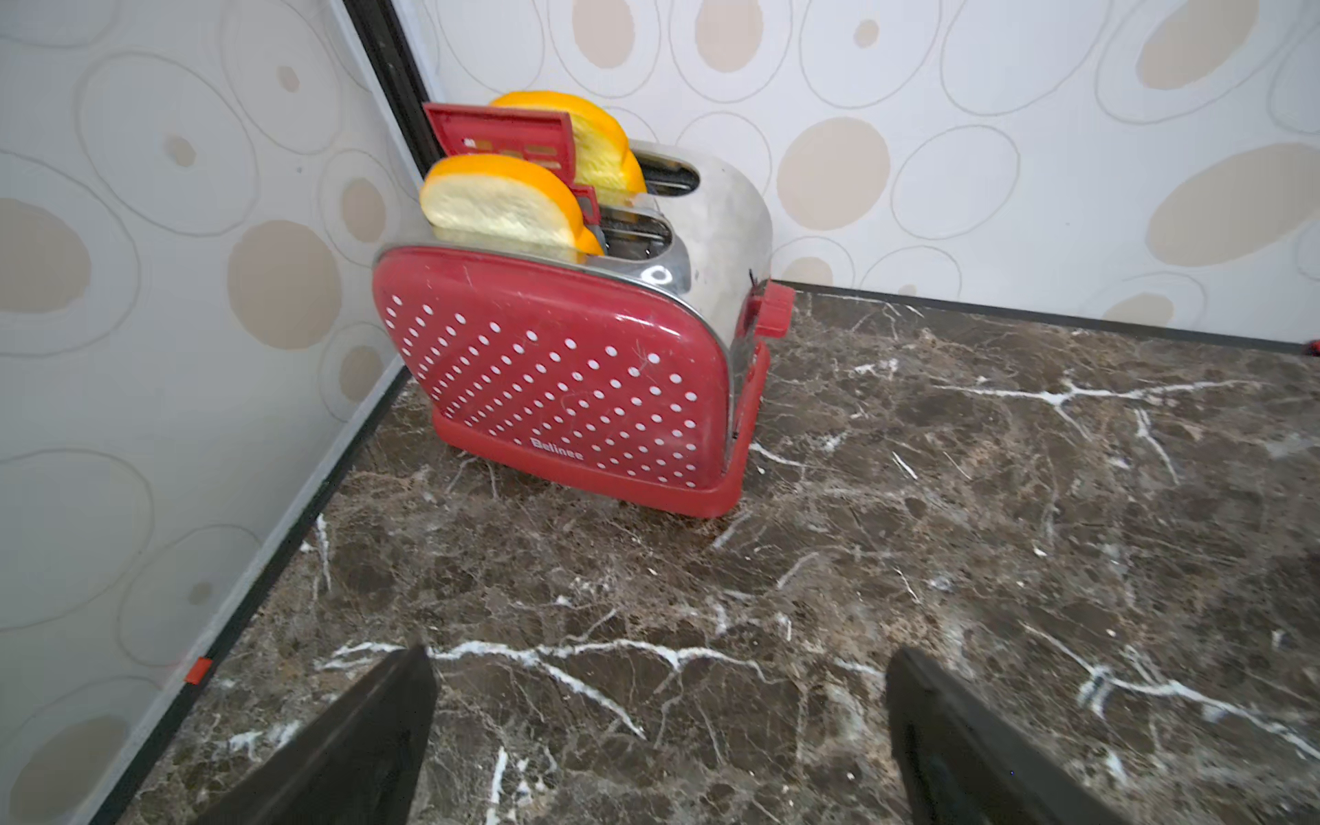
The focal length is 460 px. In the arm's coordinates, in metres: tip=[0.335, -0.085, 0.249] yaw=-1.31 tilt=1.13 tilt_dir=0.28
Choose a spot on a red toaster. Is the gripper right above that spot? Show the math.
Red toaster: at (588, 368)
Where the gripper would land: (671, 752)
Offset right in the picture: about -0.042 m
Offset up in the picture: about 0.165 m
Picture right, in the arm's axes = (cos(yaw), sin(yaw)) = (cos(-1.31), sin(-1.31)) = (0.258, -0.966)
Picture up, in the arm's axes = (-sin(yaw), cos(yaw)) = (0.966, 0.258)
Move = offset right * picture right + offset up * picture up = -0.042 * (0.258, -0.966) + 0.165 * (0.966, 0.258) = (0.149, 0.083) m
Goal = tip + move = (0.335, -0.085) + (0.149, 0.083) = (0.484, -0.002) m
Length of the move = sqrt(0.149^2 + 0.083^2) = 0.171 m
Lined up (within 0.02 m)? 0.171 >= 0.02, so no
